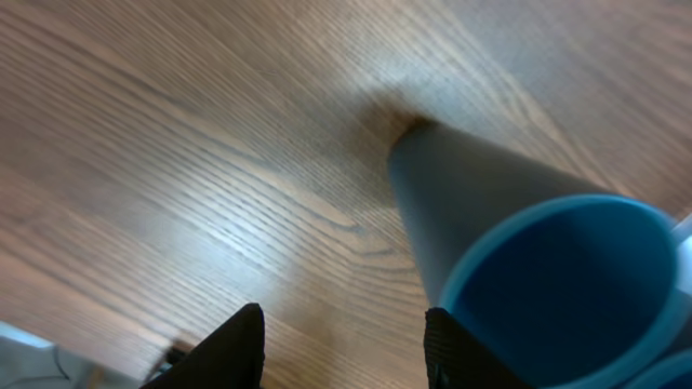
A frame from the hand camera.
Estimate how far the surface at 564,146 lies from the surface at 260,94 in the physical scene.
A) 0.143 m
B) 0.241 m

B

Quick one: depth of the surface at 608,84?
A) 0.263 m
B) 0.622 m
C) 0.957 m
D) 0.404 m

A

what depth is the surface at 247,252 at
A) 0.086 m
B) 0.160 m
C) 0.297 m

C

